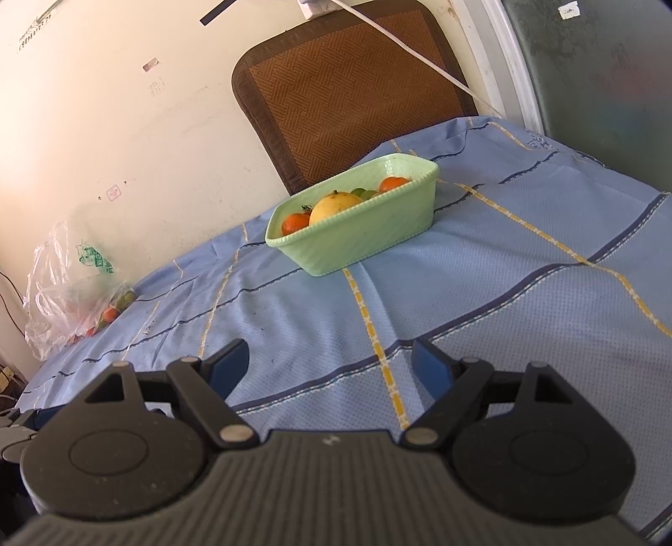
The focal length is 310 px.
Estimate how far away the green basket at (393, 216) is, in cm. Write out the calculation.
Physical size ≈ 14.7 cm
Opposite edges: (279, 248), (435, 179)
Apparent size = √((435 − 279)² + (248 − 179)²) = 171 px
Distance = focal length × physical size ÷ apparent size = 310 × 14.7 ÷ 171 = 26.6 cm
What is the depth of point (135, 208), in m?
0.534
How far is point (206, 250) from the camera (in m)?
0.553
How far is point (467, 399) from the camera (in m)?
0.068
